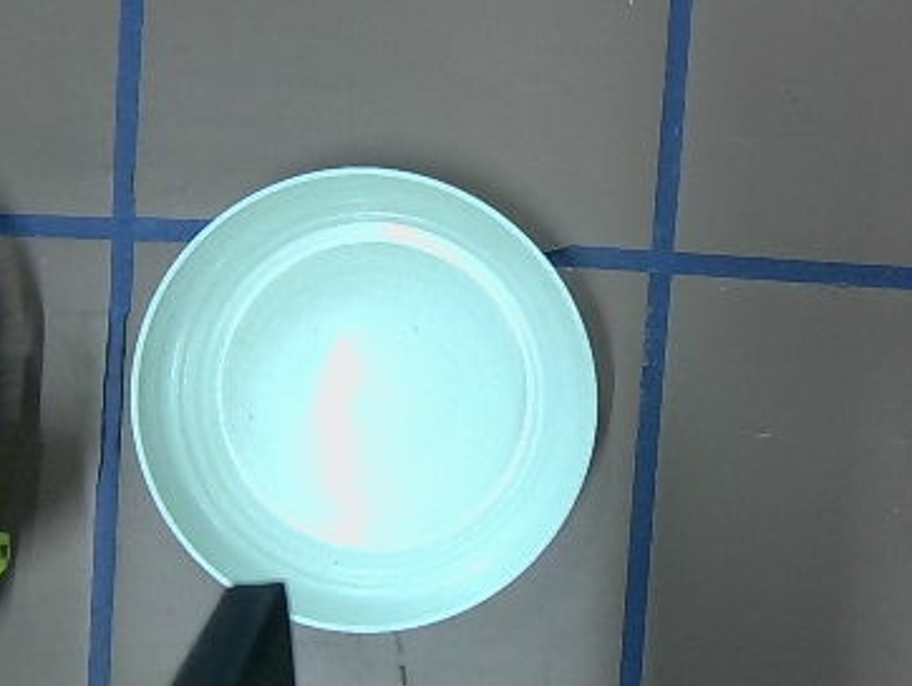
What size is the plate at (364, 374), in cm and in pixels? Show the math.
Physical span ≈ 19.9 cm
Edges: (132, 401), (595, 401)
Span in the image = 595 − 132 = 463 px
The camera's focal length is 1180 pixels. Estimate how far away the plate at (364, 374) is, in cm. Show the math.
Depth = focal length × physical span / span in the image = 1180 × 19.9 / 463 = 50.7 cm
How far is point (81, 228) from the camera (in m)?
0.525
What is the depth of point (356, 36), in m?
0.519
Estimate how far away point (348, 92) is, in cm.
52.0
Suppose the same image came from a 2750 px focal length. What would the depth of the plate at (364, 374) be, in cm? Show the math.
Depth = focal length × physical span / span in the image = 2750 × 19.9 / 463 = 118.2 cm
